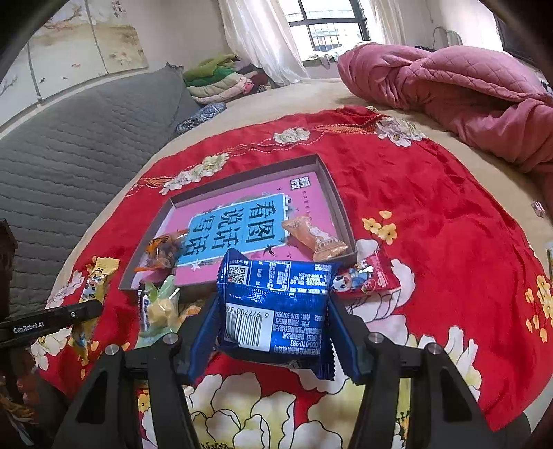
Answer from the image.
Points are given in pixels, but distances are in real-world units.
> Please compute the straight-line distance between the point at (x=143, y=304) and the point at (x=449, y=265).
Around 32.1 centimeters.
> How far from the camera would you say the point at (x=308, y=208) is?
Around 28.1 centimeters.
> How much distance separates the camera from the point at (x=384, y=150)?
Around 34.1 centimeters.
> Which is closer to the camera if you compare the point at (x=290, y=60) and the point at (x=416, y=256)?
The point at (x=416, y=256).
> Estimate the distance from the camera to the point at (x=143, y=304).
Around 19.6 centimeters.
